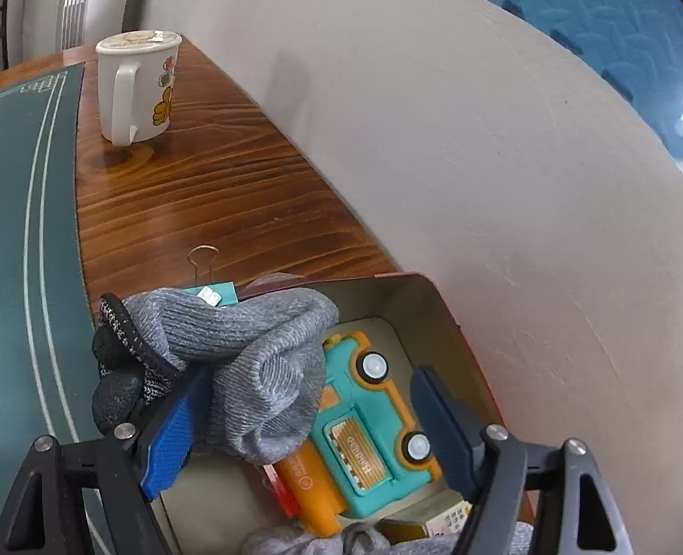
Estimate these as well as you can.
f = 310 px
is the point at (377, 370) further away than 20 cm from cam
Reply YES or NO. -> NO.
In terms of distance from the camera, does the point at (384, 252) exceed the point at (496, 278)? Reply YES or NO. -> YES.
Tell me how far into the scene the point at (435, 307) sits, measured from the camera. Reply in plain English. -> Depth: 19.1 cm.
Please tell me whether the point at (491, 205) or the point at (406, 441) is farther from the camera. Reply in plain English. -> the point at (491, 205)
In this picture, how far from the camera is the point at (466, 171)? Reply in plain English. -> Roughly 20.5 cm from the viewpoint.
Find the real distance, not the image one, between the point at (406, 441) and the point at (435, 307). Reply in plain English. -> Somewhere around 9.1 cm.
